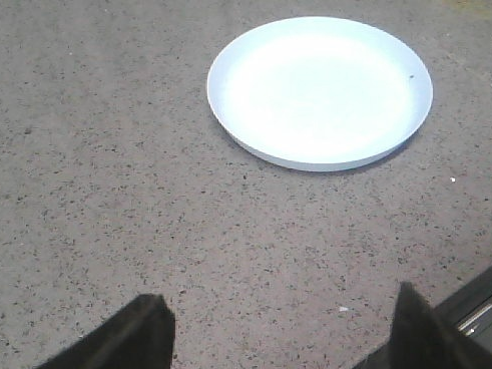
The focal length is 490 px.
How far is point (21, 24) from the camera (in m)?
0.492
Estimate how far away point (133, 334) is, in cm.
9.6
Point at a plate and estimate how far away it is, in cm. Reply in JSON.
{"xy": [323, 94], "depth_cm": 42.0}
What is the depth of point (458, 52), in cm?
46.2
